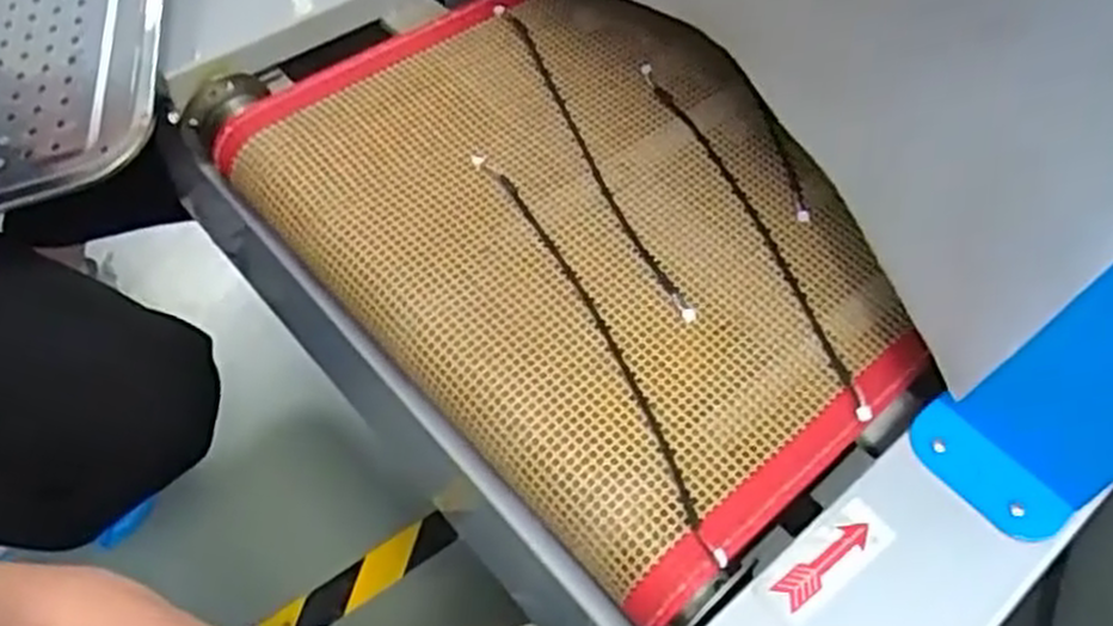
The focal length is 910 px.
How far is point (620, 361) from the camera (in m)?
0.485
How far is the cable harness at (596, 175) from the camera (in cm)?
57.9
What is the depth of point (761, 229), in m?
0.543
